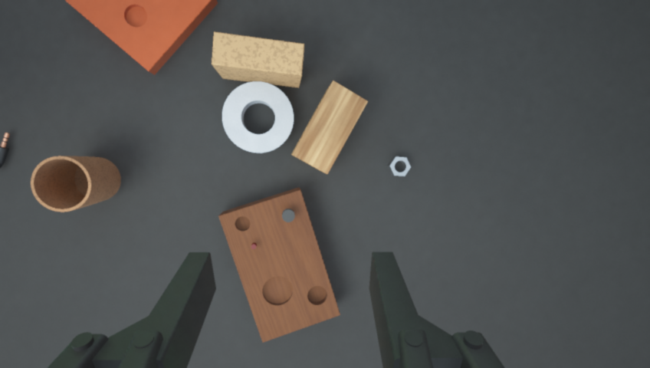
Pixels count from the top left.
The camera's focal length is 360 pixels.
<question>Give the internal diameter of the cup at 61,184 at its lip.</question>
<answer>41 mm</answer>
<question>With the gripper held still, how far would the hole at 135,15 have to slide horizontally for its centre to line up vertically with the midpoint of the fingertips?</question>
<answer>213 mm</answer>
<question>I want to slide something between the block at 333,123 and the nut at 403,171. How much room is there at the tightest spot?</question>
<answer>57 mm</answer>
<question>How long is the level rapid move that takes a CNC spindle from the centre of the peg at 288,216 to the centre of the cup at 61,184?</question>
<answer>185 mm</answer>
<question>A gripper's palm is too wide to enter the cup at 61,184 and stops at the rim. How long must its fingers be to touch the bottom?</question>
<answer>55 mm</answer>
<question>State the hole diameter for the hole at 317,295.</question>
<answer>20 mm</answer>
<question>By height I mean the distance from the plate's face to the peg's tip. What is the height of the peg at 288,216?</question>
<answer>9 mm</answer>
